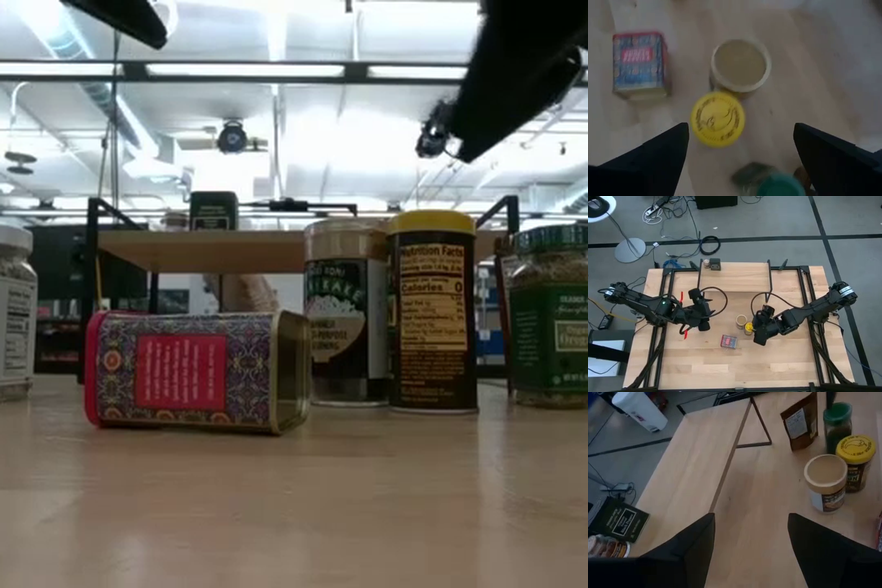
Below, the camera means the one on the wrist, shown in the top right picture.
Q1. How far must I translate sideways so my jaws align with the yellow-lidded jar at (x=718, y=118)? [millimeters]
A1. From here, 16 mm to the left.

